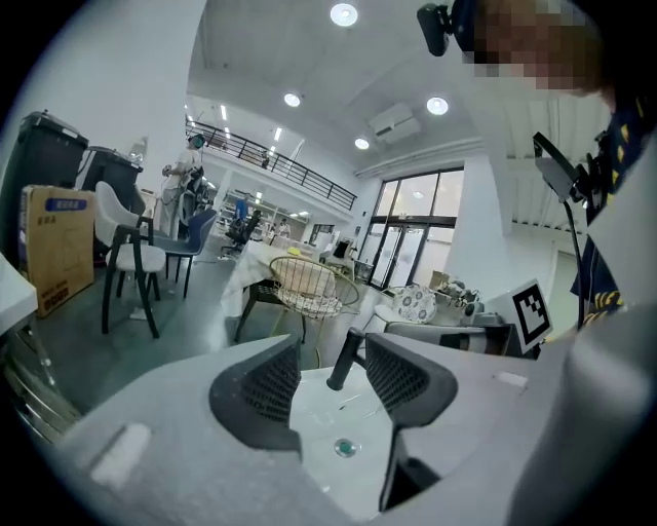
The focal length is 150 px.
### Depth reading at the faucet at (343, 359) in m? Round it.
0.3 m.

### Compare the depth of the spot at (356, 207) and the spot at (213, 190). Which is farther?
The spot at (356, 207).

### How far from the camera would you say the spot at (336, 158) is in m? Round it.
5.8 m.

### distance camera the spot at (368, 134)
(in m) Round it.
4.4 m.

